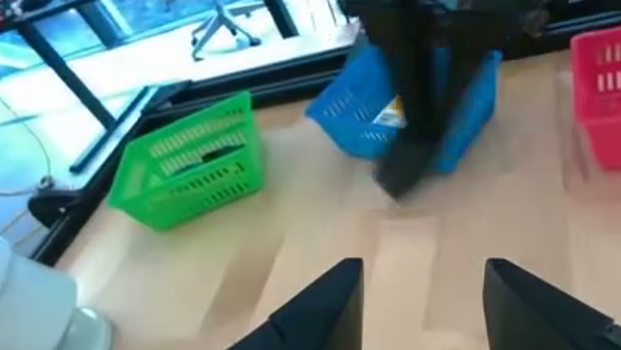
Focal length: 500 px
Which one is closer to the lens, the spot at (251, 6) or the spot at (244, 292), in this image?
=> the spot at (244, 292)
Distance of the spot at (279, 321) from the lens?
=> 3.0 in
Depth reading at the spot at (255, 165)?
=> 19.5 in
